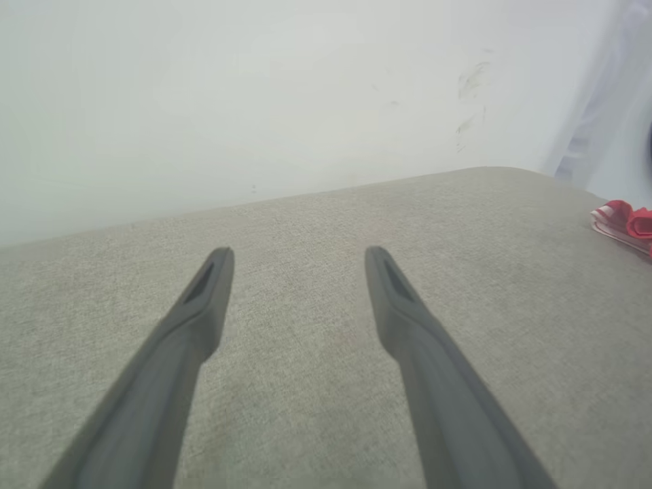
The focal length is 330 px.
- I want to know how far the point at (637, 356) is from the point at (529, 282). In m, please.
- 0.080 metres
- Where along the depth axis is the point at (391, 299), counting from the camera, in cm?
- 8.4 centimetres
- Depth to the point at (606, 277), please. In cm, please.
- 30.0 centimetres
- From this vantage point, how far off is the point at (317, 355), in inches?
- 7.7 inches
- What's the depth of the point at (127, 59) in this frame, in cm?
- 36.6 centimetres
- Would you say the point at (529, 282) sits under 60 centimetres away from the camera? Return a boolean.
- true
